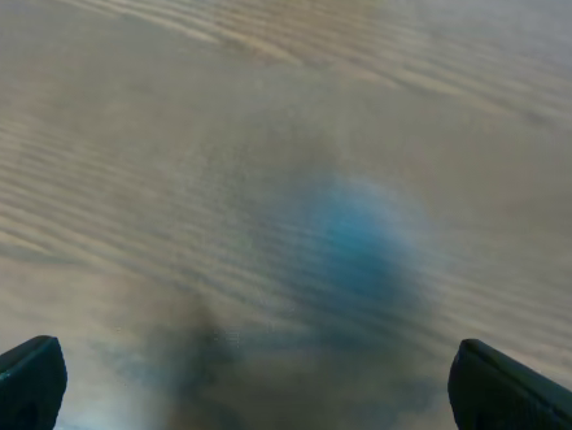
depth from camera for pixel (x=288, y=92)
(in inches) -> 11.3 inches or so.
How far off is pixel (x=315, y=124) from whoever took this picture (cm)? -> The camera is 27.9 centimeters from pixel (x=315, y=124).
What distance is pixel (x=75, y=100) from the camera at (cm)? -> Looks like 25.8 centimeters.
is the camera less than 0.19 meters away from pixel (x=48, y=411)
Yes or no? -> Yes.
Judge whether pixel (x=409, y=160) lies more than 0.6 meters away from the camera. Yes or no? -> No.
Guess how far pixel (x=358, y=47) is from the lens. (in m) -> Somewhere near 0.320 meters.
